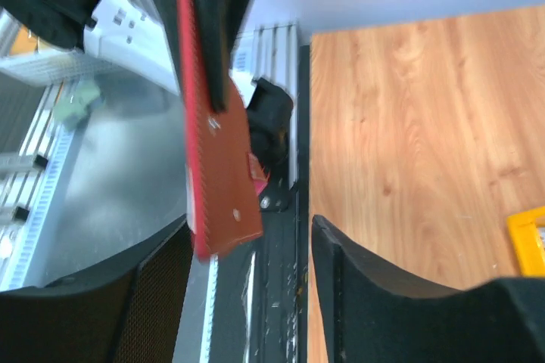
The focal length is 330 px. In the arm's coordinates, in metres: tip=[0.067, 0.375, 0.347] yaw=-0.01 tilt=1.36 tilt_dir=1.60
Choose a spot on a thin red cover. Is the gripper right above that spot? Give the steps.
Thin red cover: pixel (225, 224)
Going straight down, the gripper lands at: (253, 222)
Gap right in the image ≈ -0.003 m
Gap up in the image ≈ -0.013 m
Image right, in the arm's axes = (cos(yaw), sin(yaw)) = (cos(-0.01), sin(-0.01)) = (1.000, -0.010)
Image up, in the arm's axes = (-sin(yaw), cos(yaw)) = (0.010, 1.000)
Move = gap right × image right + gap up × image up = -0.003 × (1.000, -0.010) + (-0.013) × (0.010, 1.000) = (-0.003, -0.013) m
Goal = tip + move = (0.067, 0.375) + (-0.003, -0.013) = (0.064, 0.362) m
Distance to move = √((-0.003)² + (-0.013)²) = 0.013 m
Lined up (within 0.02 m)? 0.013 < 0.02, so yes
